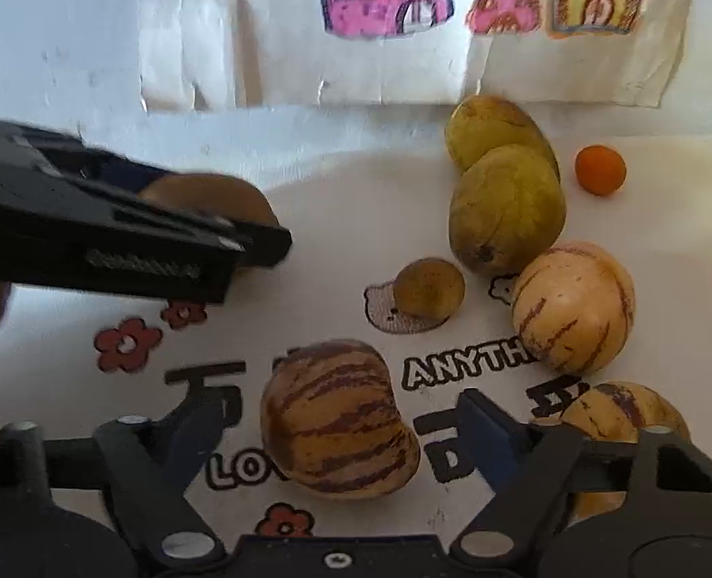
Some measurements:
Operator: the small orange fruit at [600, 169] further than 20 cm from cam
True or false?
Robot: True
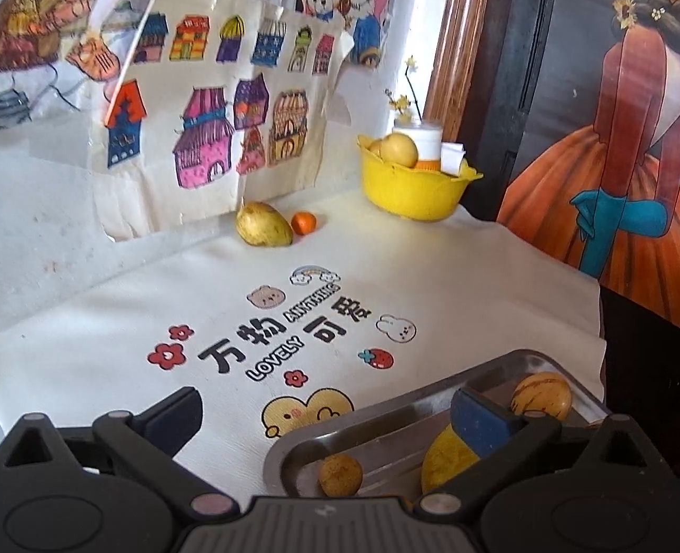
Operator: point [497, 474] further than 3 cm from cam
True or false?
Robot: True
